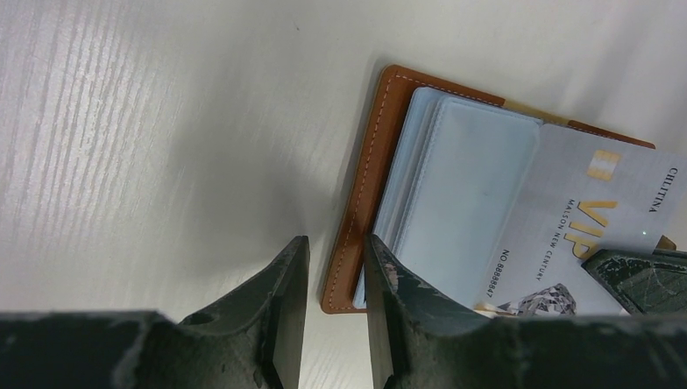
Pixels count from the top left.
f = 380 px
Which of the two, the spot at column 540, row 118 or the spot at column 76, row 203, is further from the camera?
the spot at column 540, row 118
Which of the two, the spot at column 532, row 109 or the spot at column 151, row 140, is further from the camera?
the spot at column 532, row 109
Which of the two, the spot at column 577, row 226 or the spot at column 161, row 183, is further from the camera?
the spot at column 577, row 226
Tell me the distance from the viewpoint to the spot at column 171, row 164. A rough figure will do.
approx. 5 inches
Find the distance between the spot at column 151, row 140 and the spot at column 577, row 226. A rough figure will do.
approx. 7 inches
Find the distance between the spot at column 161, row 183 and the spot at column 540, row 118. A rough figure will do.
approx. 6 inches
